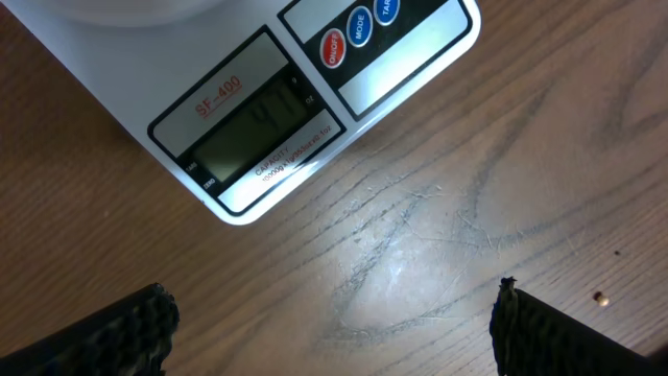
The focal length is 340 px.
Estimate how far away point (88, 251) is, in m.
0.17
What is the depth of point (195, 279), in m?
0.18
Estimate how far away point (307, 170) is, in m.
0.16
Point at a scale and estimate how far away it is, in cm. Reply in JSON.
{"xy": [246, 87], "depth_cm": 14.3}
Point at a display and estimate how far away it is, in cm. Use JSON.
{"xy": [258, 126], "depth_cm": 14.9}
